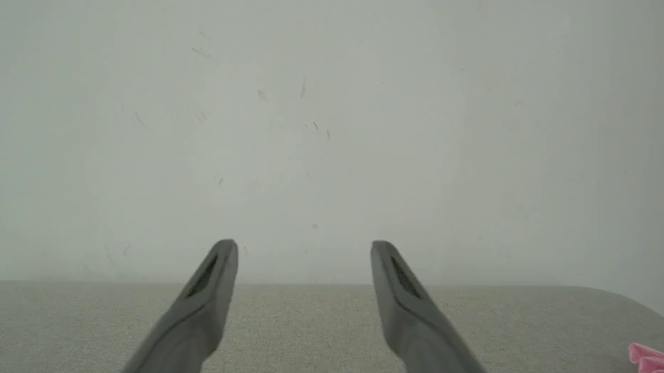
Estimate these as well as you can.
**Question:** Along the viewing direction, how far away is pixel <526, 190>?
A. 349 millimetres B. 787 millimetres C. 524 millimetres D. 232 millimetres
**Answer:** C

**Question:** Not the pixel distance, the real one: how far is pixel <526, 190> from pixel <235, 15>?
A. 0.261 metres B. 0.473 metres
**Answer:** B

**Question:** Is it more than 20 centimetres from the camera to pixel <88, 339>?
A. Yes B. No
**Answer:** A

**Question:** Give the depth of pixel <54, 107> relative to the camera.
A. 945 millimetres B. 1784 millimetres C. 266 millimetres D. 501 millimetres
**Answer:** D

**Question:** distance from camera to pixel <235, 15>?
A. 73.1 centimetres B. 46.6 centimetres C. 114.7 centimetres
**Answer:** B

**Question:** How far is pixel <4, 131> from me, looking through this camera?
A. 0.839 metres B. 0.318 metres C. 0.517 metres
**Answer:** C

